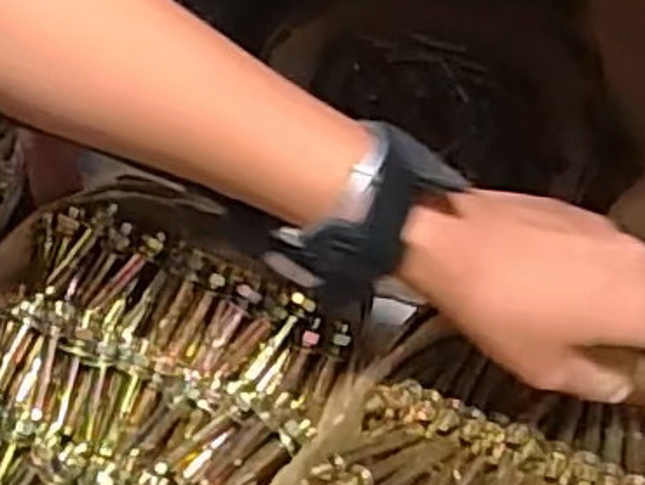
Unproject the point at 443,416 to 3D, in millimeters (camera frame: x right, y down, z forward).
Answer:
(56, 81, 479)

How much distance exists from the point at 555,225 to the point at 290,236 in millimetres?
109

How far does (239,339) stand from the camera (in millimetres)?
493

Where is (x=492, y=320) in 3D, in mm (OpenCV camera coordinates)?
(64, 29, 394)

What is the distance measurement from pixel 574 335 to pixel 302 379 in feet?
0.486

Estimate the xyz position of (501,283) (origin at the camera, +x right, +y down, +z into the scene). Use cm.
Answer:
(6.7, 1.5, 38.9)

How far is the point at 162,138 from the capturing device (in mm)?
342

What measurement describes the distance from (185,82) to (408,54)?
0.376 meters

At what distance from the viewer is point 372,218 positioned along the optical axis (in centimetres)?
36.6

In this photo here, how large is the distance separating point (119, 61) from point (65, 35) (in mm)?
20

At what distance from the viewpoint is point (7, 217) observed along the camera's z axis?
52.8 centimetres

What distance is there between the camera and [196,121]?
33.8 centimetres

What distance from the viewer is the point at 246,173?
13.90 inches

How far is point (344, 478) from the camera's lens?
0.441m

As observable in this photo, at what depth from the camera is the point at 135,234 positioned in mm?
508

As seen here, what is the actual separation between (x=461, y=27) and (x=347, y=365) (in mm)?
282

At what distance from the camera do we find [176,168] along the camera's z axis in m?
0.357
